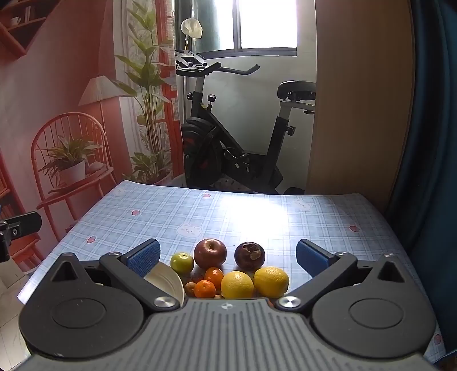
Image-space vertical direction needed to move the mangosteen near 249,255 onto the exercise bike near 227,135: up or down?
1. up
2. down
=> 1. up
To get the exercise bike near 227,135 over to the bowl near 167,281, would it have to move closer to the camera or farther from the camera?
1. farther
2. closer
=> 2. closer
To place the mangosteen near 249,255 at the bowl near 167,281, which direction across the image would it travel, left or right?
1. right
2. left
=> 2. left
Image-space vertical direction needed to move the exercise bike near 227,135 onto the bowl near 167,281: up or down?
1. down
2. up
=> 1. down
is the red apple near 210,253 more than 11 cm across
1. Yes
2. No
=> 2. No
